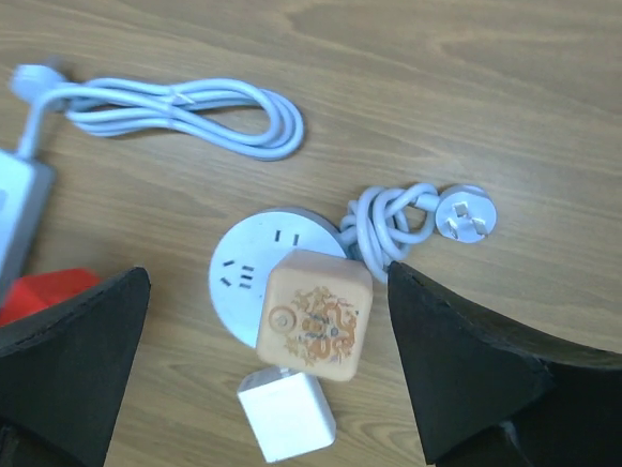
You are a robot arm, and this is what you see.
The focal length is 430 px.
Q: Does reaching the white power strip near (12, 185) mean moving the hand left or right?
a. left b. right
A: a.
Q: Relative to my gripper, is the tan cube plug on the left or the right?
a. right b. left
A: a.
Q: Please report the left/right offset of the round white socket near (261, 239) from the gripper.
A: Left: 0.3 inches
